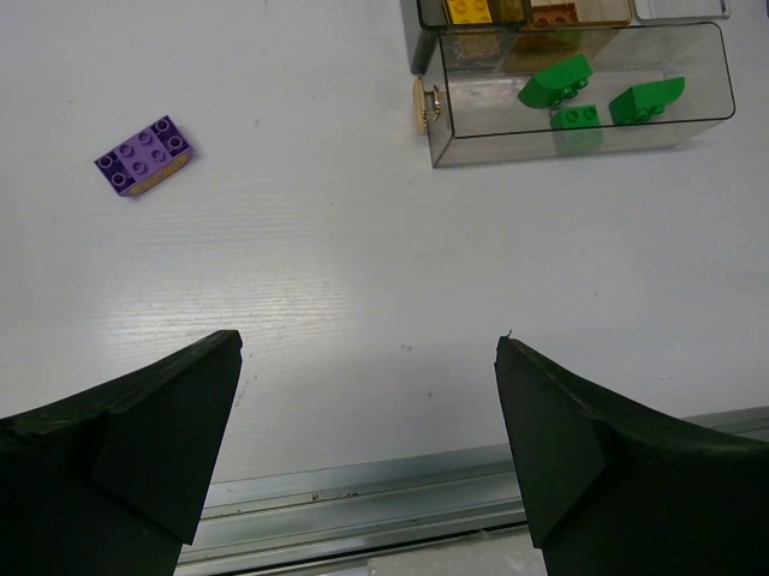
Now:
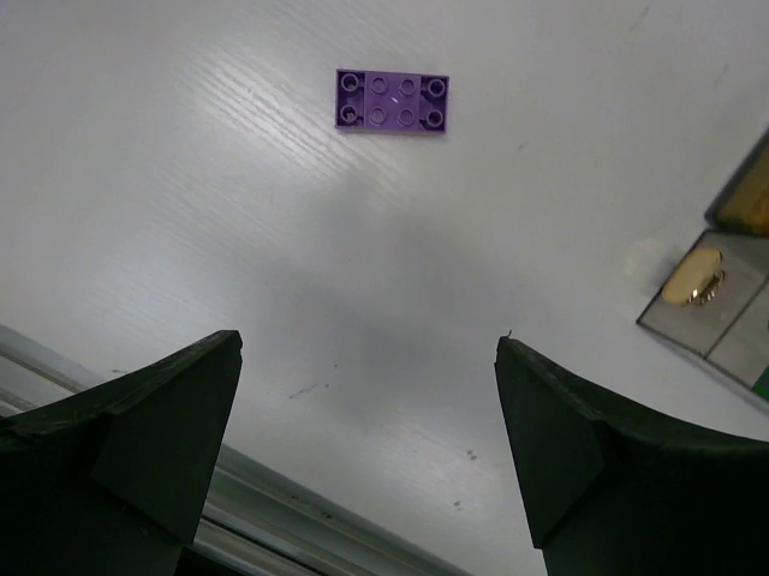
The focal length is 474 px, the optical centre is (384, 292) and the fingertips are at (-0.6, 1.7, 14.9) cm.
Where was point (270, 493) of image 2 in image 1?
[292, 506]
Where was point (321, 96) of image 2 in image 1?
[101, 188]
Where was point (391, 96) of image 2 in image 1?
[138, 150]
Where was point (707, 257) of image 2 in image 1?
[416, 87]
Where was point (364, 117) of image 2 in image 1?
[132, 176]
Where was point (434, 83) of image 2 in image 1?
[159, 124]
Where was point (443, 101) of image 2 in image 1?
[174, 129]
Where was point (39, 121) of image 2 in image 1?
out of view
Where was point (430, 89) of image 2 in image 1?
[159, 128]
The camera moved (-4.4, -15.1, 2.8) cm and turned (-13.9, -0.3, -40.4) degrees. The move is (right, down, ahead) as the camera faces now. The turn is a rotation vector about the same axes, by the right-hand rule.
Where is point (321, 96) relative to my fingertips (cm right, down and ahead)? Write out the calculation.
Same point in image 1: (101, 188)
Lens distortion: small
Corrected for the turn = (101, 188) rotated by (13.9, 0.3, 40.4) degrees = (261, -121)
Parallax in y = -121 - 96 = -217 px
Pixels from centre = -121 - 292 = -413 px
Depth = (focal length · move down - pixels from centre · move ahead) / parallax = (474 · (-15.1) - (-413) · 2.8) / (-217) = (-7157.4 - (-1156.4)) / (-217) = -6001 / (-217) = 27.7 cm
Right of the camera = (x - centre x) · depth / focal length = (321 - 384) · 27.7 / 474 = -3.7 cm
Down from the camera = (y - centre y) · depth / focal length = (96 - 292) · 27.7 / 474 = -11.5 cm
From the fingertips = (right, down, depth) - fingertips = (-3.7, -11.5, 27.7) - (-0.6, 1.7, 14.9) = (-3.1, -13.2, 12.8) cm
Would the fingertips close on that exact spot? no
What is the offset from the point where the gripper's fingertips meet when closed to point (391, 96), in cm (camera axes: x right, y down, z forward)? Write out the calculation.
Same point in image 1: (138, 150)
Lens distortion: small
Corrected for the turn = (138, 150) rotated by (13.9, 0.3, 40.4) degrees = (320, -131)
Parallax in y = -131 - 96 = -227 px
Pixels from centre = -131 - 292 = -423 px
Depth = (focal length · move down - pixels from centre · move ahead) / parallax = (474 · (-15.1) - (-423) · 2.8) / (-227) = (-7157.4 - (-1184.4)) / (-227) = -5973 / (-227) = 26.3 cm
Right of the camera = (x - centre x) · depth / focal length = (391 - 384) · 26.3 / 474 = 0.4 cm
Down from the camera = (y - centre y) · depth / focal length = (96 - 292) · 26.3 / 474 = -10.9 cm
From the fingertips = (right, down, depth) - fingertips = (0.4, -10.9, 26.3) - (-0.6, 1.7, 14.9) = (1.0, -12.6, 11.4) cm
Would the fingertips close on that exact spot? no
